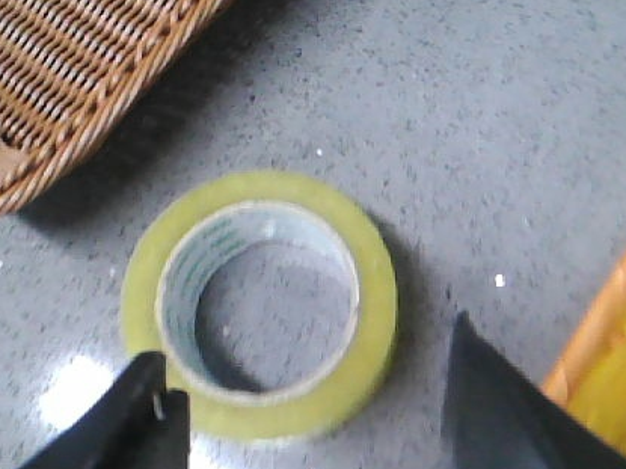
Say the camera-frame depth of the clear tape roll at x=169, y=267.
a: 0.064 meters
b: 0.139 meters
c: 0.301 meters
c
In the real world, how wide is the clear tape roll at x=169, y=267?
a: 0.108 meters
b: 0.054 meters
a
